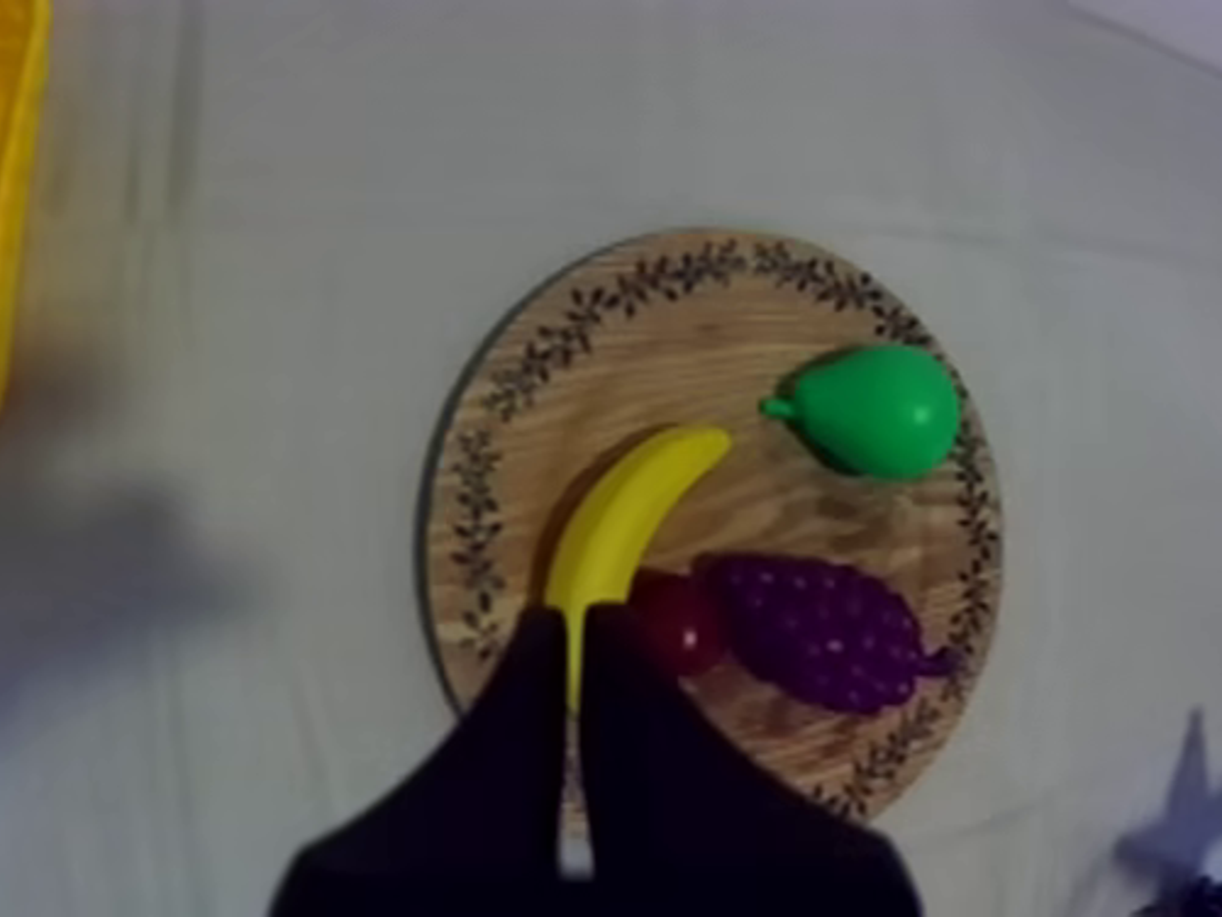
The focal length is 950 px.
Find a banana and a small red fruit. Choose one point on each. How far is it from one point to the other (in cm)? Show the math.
Banana: pixel (632, 498), depth ~ 42.0 cm
Small red fruit: pixel (676, 613), depth ~ 41.6 cm
Gap across the image ~ 5.5 cm
Depth gap = 42.0 - 41.6 = 0.4 cm
Total distance = sqrt(gap across the image**2 + depth gap**2) = sqrt(5.5**2 + 0.4**2) = 5.5 cm
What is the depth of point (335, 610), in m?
0.41
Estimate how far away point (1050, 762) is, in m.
0.51
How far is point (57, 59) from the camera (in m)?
0.40
